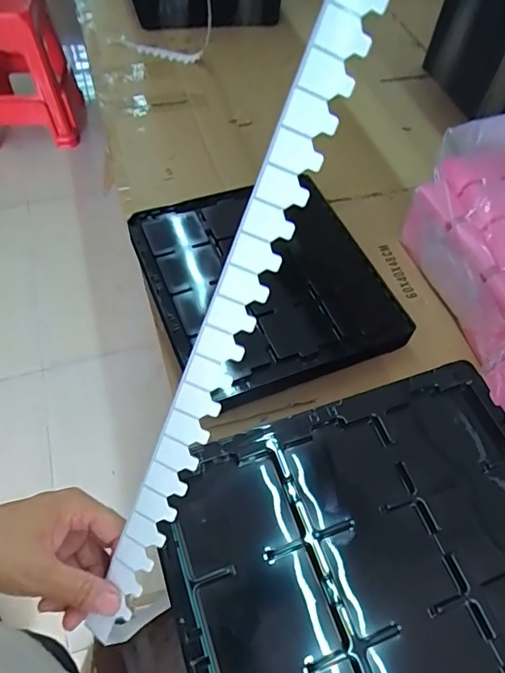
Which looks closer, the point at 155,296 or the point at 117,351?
the point at 155,296

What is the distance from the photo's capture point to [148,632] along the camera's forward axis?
3.432ft

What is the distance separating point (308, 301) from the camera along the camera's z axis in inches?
28.92

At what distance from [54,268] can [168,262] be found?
945mm

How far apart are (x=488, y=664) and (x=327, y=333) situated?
438mm

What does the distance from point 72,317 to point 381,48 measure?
4.175 ft

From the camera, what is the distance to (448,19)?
1.098 metres

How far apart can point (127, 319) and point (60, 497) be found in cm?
129.3

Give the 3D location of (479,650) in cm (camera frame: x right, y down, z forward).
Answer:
(25.2, 34.9, 52.3)

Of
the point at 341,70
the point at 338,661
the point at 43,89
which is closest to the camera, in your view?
the point at 341,70

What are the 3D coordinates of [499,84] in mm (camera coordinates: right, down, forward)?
(517, -527, 1001)

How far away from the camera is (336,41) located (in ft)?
0.821

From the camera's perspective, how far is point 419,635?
552 millimetres

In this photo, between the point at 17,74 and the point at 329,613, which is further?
the point at 17,74

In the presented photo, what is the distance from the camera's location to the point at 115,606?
1.086ft

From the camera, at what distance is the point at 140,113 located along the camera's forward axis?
105.4 cm

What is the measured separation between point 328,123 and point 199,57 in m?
1.011

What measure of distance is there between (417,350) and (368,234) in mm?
253

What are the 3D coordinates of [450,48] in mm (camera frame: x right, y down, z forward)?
(471, -685, 1140)

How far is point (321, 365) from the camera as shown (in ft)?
2.240

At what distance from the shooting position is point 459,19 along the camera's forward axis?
3.547 ft

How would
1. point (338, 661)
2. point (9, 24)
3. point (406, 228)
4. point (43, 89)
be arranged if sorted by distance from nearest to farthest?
point (338, 661) < point (406, 228) < point (9, 24) < point (43, 89)

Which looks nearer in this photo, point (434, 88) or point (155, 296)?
point (155, 296)
